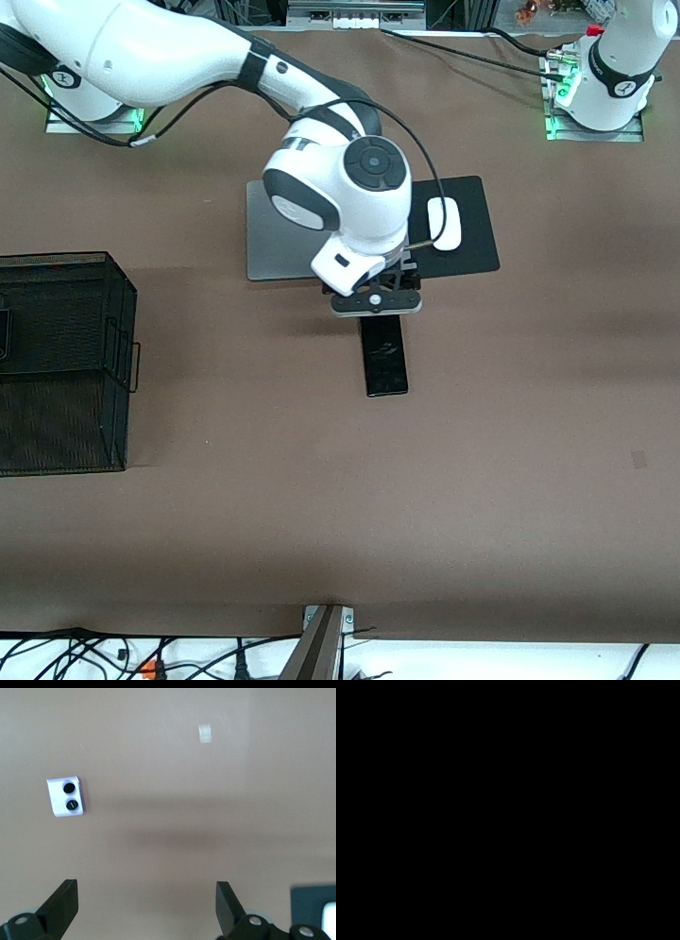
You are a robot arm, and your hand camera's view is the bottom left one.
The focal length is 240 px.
(1) How far across, left or right, is the lilac flip phone near (66, 796) from the jaws? Use a full sentence.
Solution: Measured sideways from the fingers, the position of the lilac flip phone near (66, 796) is 0.212 metres to the left.
(2) Up or down, and how much, to bring the fingers in line with the lilac flip phone near (66, 796) in the wrist camera picture? Use a full sentence.
Solution: In the end effector frame, the vertical misalignment between the approach axis and the lilac flip phone near (66, 796) is 0.030 metres up.
(3) how far do the fingers have to go forward to get to the lilac flip phone near (66, 796)
Use a full sentence.
Solution: Ignoring sideways offset, the lilac flip phone near (66, 796) is ahead of the fingertips along the gripper's axis by 0.383 metres.
